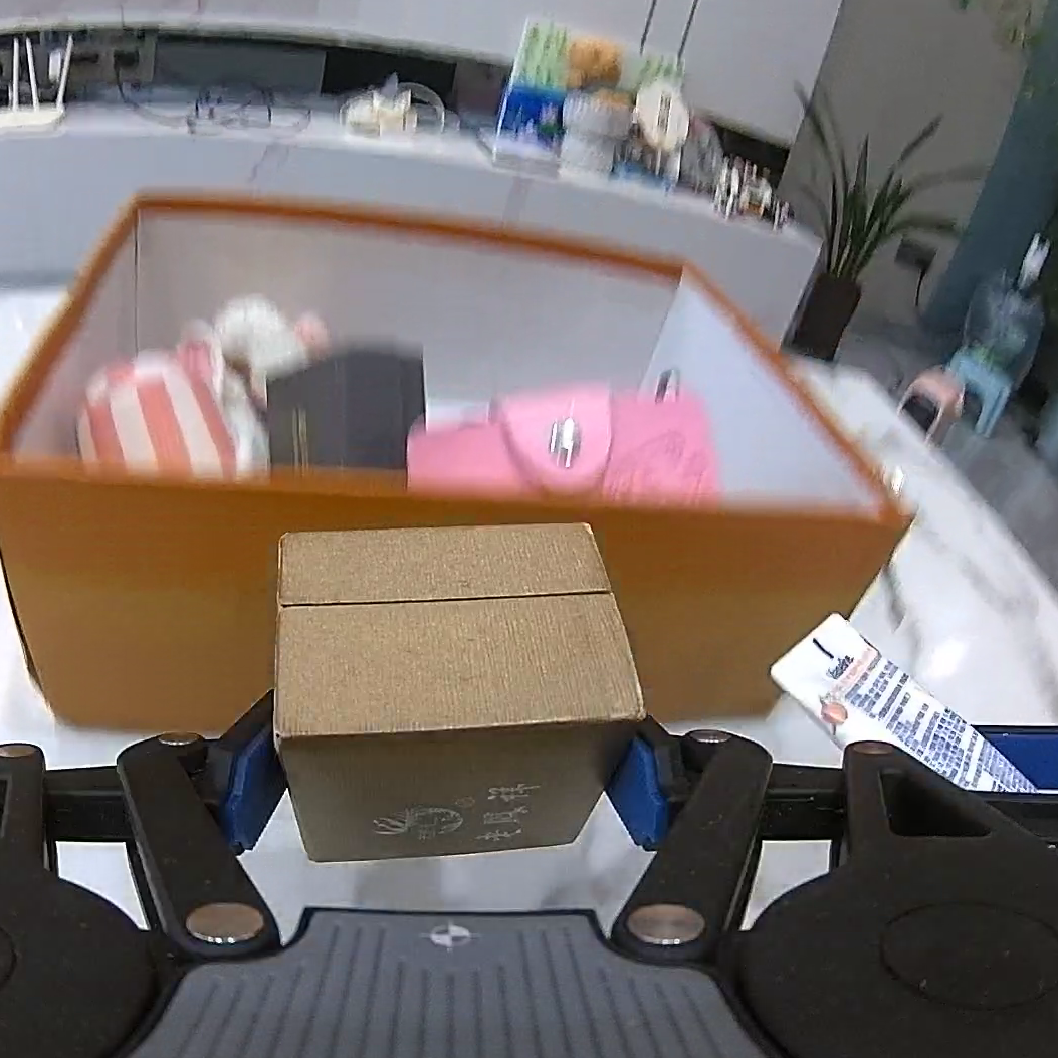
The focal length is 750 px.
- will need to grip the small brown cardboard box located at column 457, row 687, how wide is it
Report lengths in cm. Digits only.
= 5.5
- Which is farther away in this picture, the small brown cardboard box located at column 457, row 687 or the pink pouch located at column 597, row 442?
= pink pouch
